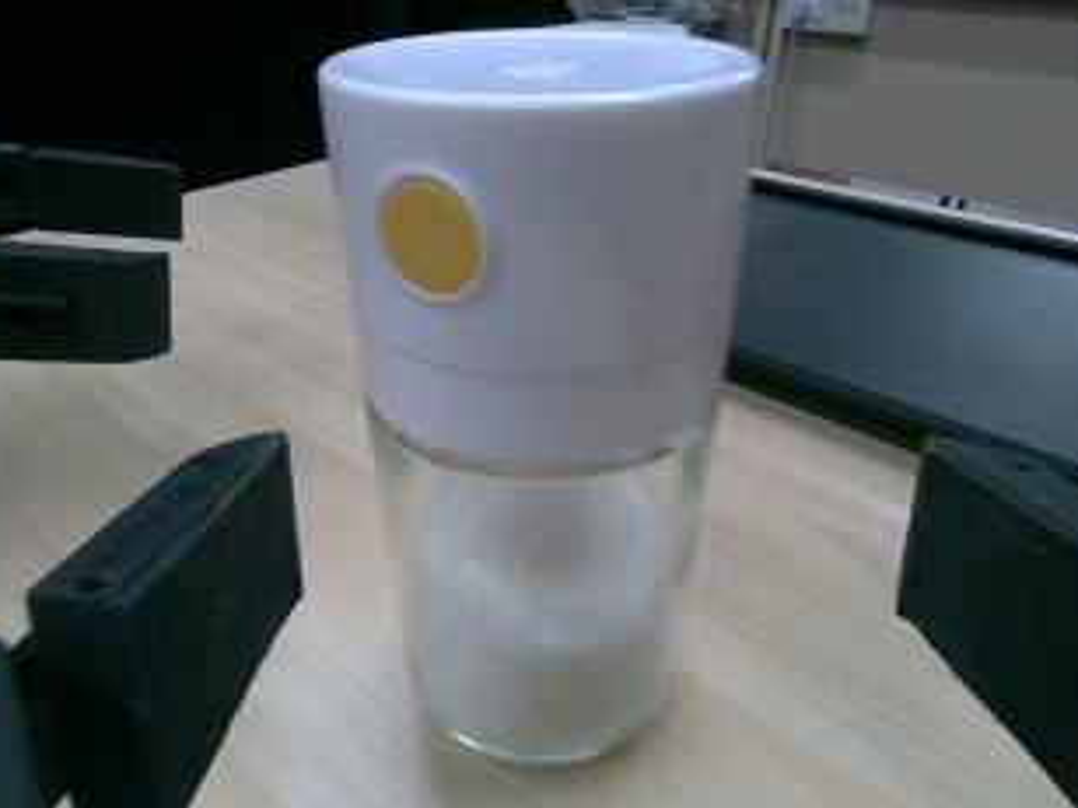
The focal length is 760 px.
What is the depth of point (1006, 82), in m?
1.36
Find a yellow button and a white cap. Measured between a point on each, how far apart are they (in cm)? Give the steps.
Yellow button: pixel (428, 225), depth ≈ 9.1 cm
White cap: pixel (540, 148), depth ≈ 8.3 cm
Difference in the image plane ≈ 1.5 cm
Depth difference = 9.1 - 8.3 = 0.8 cm
Straight-line distance = √(difference in the image plane² + depth difference²) = √(1.5² + 0.8²) = 1.7 cm
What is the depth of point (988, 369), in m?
0.27
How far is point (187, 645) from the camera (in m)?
0.07
